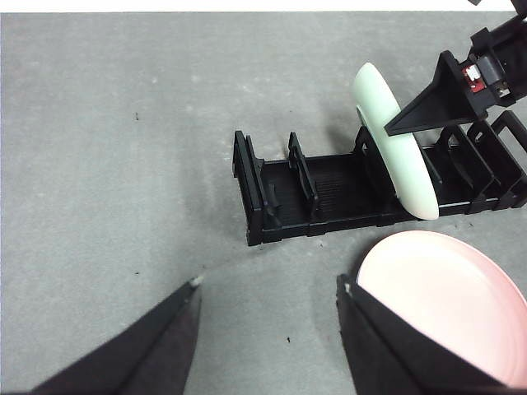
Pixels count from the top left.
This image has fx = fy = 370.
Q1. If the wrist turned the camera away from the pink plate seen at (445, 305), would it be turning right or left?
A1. left

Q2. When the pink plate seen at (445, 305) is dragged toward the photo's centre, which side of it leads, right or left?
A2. left

